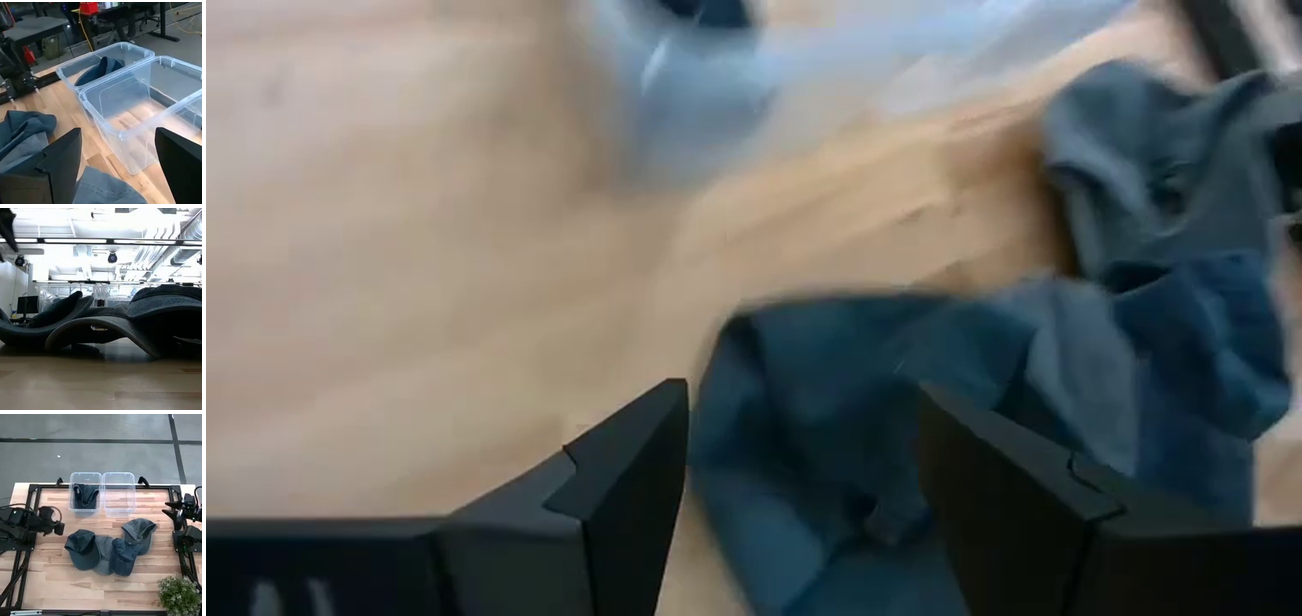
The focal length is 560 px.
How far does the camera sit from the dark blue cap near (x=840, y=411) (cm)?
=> 25.9 cm
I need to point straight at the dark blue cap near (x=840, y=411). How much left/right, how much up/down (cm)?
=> Right: 2.8 cm, down: 7.6 cm
